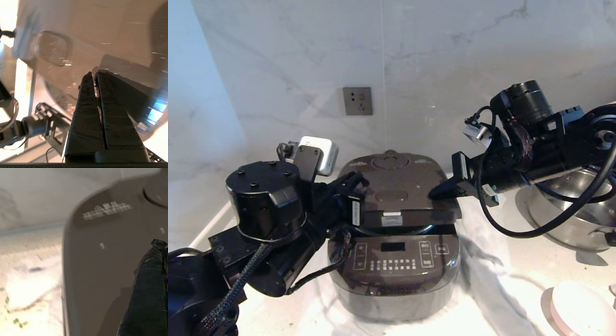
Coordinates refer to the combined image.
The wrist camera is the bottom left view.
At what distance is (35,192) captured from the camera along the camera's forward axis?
53.2 centimetres

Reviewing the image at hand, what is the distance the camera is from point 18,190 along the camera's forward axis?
529 mm

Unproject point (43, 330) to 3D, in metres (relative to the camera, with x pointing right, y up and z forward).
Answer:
(-0.062, -0.125, 0.461)

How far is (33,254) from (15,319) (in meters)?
0.14

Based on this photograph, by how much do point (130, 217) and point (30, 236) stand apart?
0.37 m

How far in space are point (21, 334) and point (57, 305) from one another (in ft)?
0.23

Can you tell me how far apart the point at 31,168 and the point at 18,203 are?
0.07 m

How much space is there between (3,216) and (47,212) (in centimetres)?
7.7

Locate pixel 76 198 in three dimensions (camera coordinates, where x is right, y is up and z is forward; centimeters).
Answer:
(-1.1, 9.5, 54.6)

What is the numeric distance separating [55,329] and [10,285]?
12.0cm

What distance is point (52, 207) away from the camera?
21.83 inches

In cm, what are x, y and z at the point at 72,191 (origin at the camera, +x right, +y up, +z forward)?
(-1.7, 10.7, 53.4)

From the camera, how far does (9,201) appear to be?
541 mm

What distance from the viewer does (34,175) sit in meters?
0.51

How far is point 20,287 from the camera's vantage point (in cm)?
50.8

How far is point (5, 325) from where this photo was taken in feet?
1.58

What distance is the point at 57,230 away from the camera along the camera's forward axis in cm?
58.4

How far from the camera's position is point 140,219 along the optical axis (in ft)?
0.79
